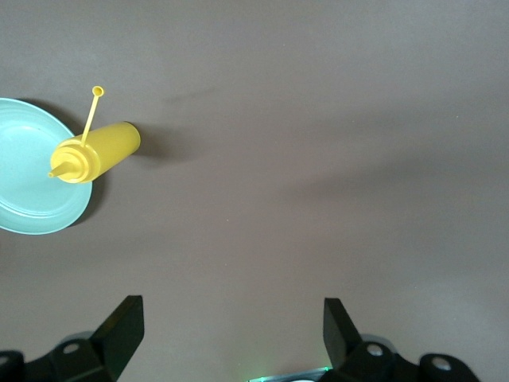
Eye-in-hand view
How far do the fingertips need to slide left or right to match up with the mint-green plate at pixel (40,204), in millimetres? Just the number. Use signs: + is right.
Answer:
-317
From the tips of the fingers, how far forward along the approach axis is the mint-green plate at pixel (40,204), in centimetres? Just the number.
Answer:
30.8
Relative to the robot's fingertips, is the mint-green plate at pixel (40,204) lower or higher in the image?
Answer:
higher
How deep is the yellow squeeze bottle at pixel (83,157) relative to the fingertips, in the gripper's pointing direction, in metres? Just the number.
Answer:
0.148
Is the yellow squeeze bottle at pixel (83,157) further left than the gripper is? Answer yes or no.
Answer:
yes
